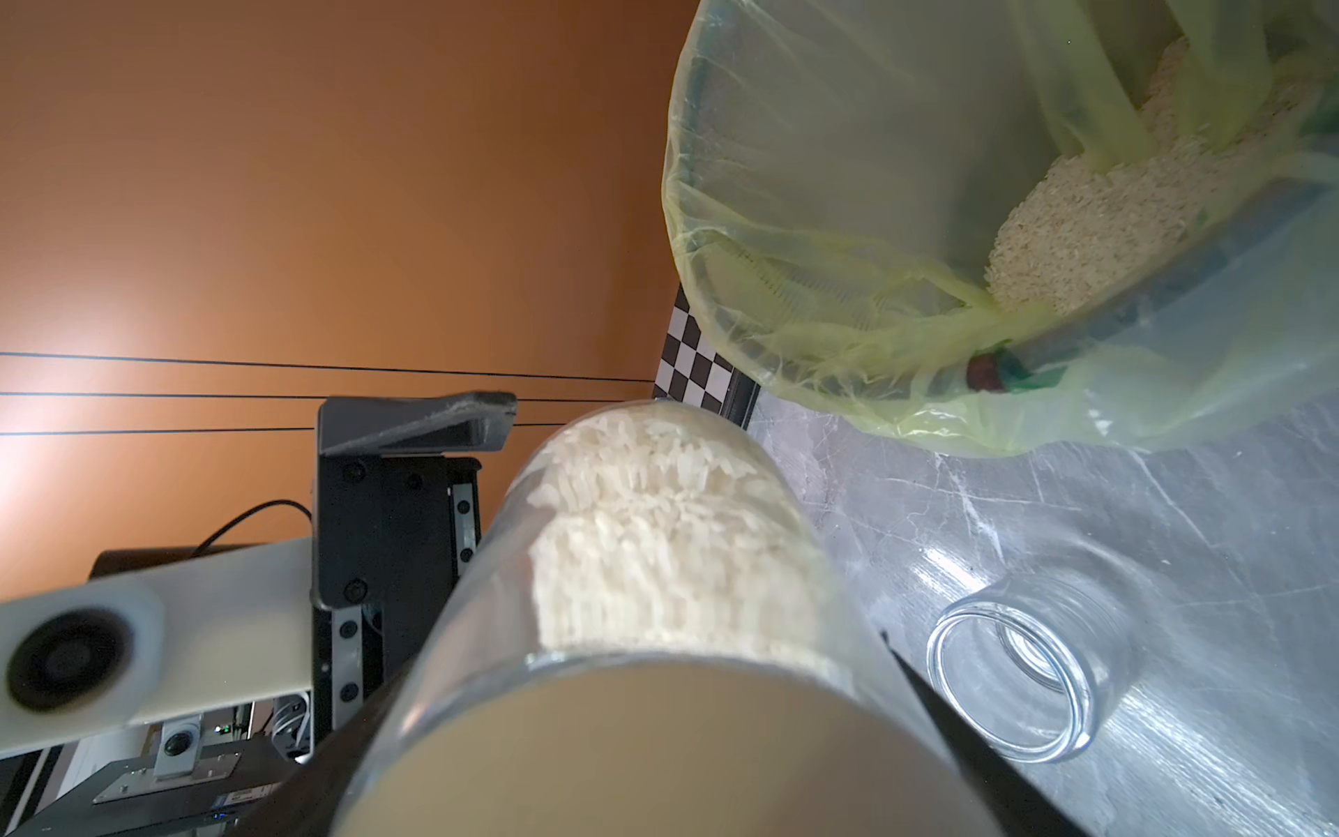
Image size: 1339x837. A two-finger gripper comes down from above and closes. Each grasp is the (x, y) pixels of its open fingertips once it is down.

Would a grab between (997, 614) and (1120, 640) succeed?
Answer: No

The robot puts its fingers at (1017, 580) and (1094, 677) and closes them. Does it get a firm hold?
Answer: No

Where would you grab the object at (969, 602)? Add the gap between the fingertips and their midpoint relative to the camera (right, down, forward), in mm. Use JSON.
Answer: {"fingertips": [[1021, 657], [1089, 591]], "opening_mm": 57, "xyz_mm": [234, 119, 275]}

